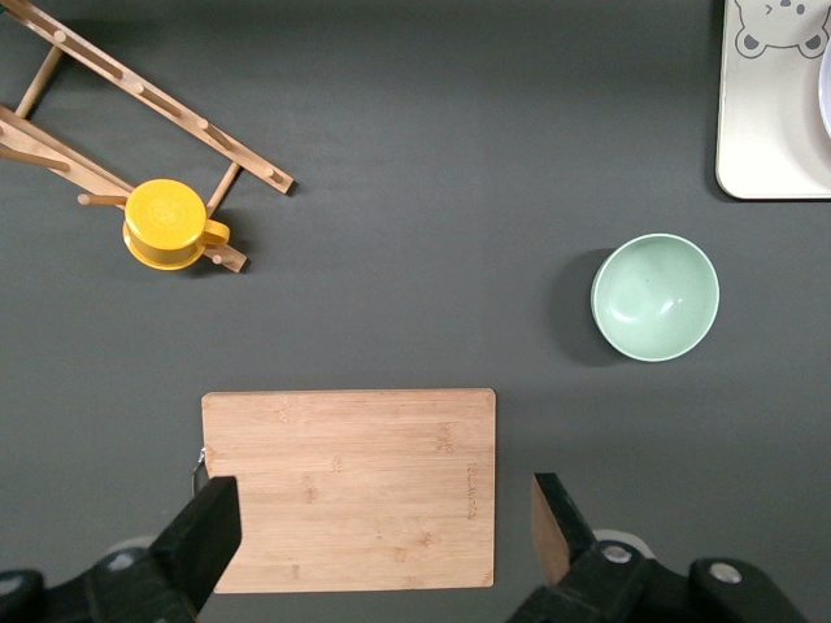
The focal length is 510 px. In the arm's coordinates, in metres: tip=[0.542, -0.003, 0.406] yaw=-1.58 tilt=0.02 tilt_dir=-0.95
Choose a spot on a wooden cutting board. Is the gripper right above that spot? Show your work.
Wooden cutting board: pixel (368, 486)
Spot straight below the gripper: (404, 344)
Error right in the image ≈ -0.046 m
Error up in the image ≈ -0.162 m
Image right, in the arm's axes = (cos(yaw), sin(yaw)) = (cos(-1.58), sin(-1.58)) = (-0.009, -1.000)
Image up, in the arm's axes = (-sin(yaw), cos(yaw)) = (1.000, -0.009)
Move = error right × image right + error up × image up = -0.046 × (-0.009, -1.000) + (-0.162) × (1.000, -0.009) = (-0.162, 0.047) m
New position = tip + move = (0.542, -0.003) + (-0.162, 0.047) = (0.380, 0.044) m
Distance to move = √((-0.162)² + 0.047²) = 0.169 m
Lined up (within 0.02 m)? 0.169 ≥ 0.02, so no
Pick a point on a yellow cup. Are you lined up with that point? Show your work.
Yellow cup: pixel (169, 227)
Spot straight below the gripper: (404, 344)
Error right in the image ≈ -0.211 m
Error up in the image ≈ 0.126 m
Image right, in the arm's axes = (cos(yaw), sin(yaw)) = (cos(-1.58), sin(-1.58)) = (-0.009, -1.000)
Image up, in the arm's axes = (-sin(yaw), cos(yaw)) = (1.000, -0.009)
Move = error right × image right + error up × image up = -0.211 × (-0.009, -1.000) + 0.126 × (1.000, -0.009) = (0.128, 0.210) m
New position = tip + move = (0.542, -0.003) + (0.128, 0.210) = (0.670, 0.207) m
Distance to move = √(0.128² + 0.210²) = 0.246 m
Lined up (within 0.02 m)? 0.246 ≥ 0.02, so no
